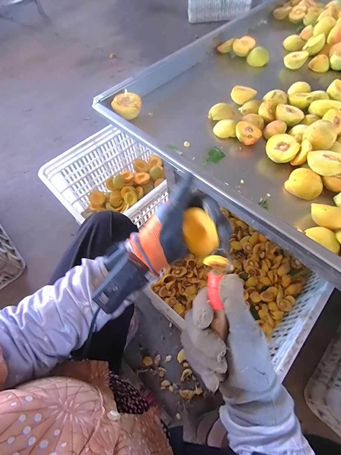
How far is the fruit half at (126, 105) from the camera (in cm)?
57.2
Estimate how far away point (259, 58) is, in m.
0.655
